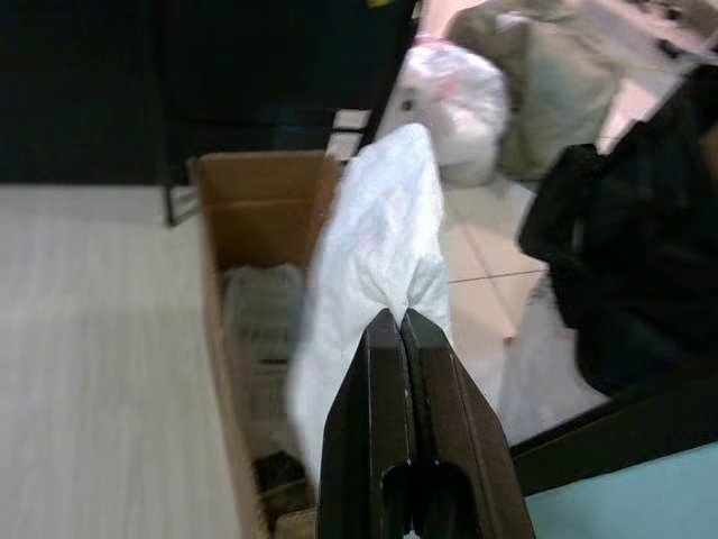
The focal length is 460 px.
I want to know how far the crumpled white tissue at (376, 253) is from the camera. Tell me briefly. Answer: That's 120 millimeters.
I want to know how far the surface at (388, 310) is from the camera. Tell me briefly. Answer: That's 108 millimeters.
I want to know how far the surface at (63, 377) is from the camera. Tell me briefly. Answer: That's 759 millimeters.
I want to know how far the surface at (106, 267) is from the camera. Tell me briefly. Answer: That's 885 millimeters.
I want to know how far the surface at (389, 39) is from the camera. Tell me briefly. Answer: That's 771 millimeters.
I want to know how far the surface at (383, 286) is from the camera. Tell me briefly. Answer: That's 114 millimeters.
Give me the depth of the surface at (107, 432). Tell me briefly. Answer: It's about 727 millimeters away.
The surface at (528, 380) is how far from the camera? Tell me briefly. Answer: Approximately 703 millimeters.
